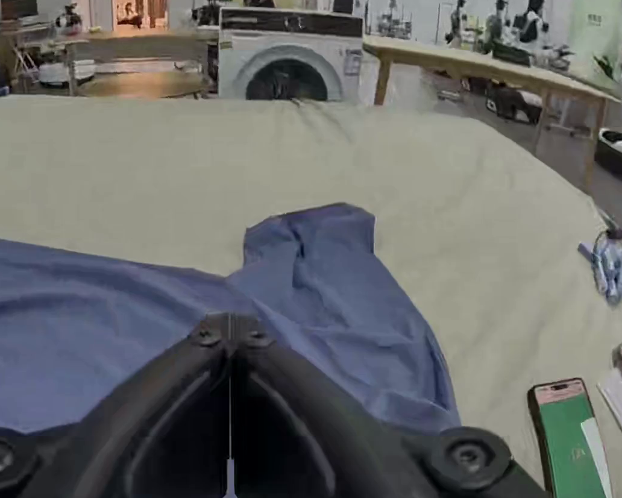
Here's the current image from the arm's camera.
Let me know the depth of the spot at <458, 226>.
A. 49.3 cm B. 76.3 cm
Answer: A. 49.3 cm
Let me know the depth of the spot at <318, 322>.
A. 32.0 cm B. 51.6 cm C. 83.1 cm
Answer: A. 32.0 cm
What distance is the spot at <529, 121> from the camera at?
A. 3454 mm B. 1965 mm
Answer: A. 3454 mm
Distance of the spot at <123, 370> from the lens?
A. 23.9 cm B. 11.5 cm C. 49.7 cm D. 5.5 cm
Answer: A. 23.9 cm
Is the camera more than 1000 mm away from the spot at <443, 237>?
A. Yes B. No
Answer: B. No
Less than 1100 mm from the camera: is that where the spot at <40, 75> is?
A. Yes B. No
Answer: B. No
